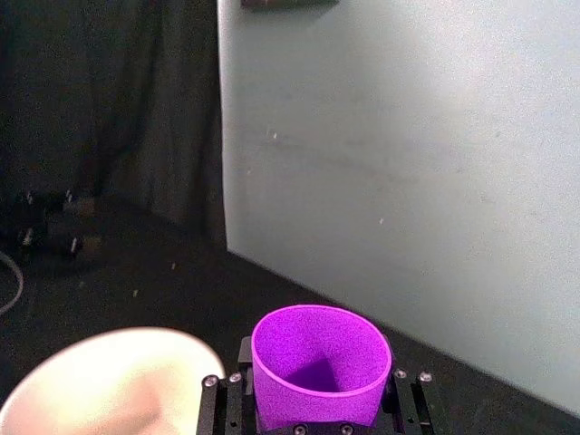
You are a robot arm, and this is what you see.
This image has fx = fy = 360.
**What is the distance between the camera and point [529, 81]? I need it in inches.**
around 22.3 in

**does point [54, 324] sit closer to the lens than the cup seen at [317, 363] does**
no

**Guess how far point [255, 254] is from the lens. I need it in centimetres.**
around 105.3 cm

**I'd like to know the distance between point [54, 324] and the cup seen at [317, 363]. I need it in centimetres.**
around 40.6 cm

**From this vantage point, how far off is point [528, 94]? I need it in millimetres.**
around 569 mm

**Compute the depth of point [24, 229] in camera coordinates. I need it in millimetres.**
around 379 mm

